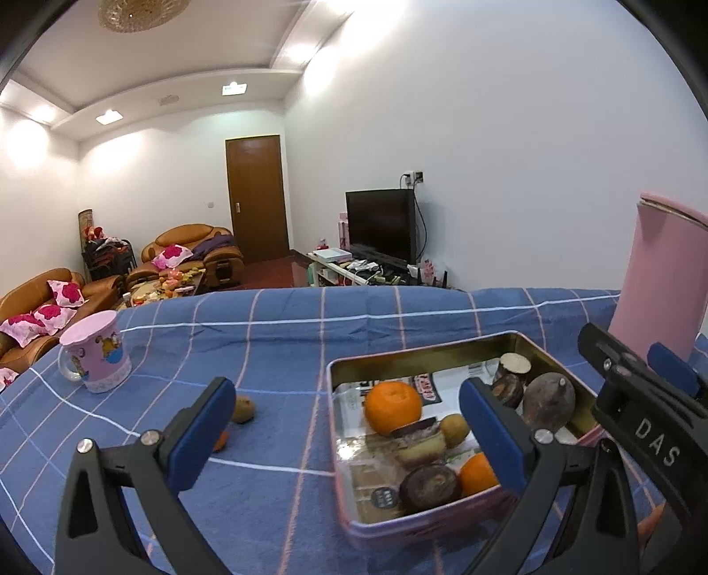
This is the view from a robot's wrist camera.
Question: Distance between the spot at pixel <205, 136> and the spot at pixel <412, 144> please
[1] 1.33m
[2] 3.49m
[3] 2.16m
Answer: 2

Question: Distance between the spot at pixel <262, 204> and the spot at pixel <135, 283> please
[1] 2.30m
[2] 1.29m
Answer: 1

Question: Distance between the spot at pixel <194, 162> and the spot at pixel <552, 408> please
[1] 15.87m
[2] 4.54m
[3] 8.49m
Answer: 2

Question: Tell me the distance from the camera to the spot at pixel <412, 144>.
[1] 4.37m
[2] 7.59m
[3] 2.52m
[4] 1.45m
Answer: 4

